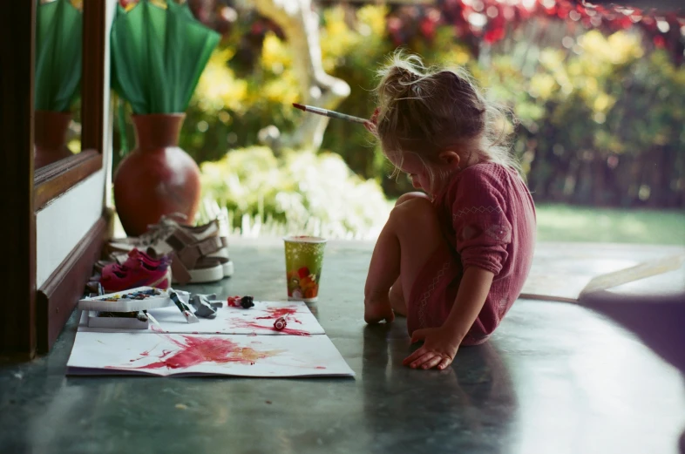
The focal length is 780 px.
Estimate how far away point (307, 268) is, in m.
2.02
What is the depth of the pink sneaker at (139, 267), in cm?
197.2
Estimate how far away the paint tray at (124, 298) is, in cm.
166.4
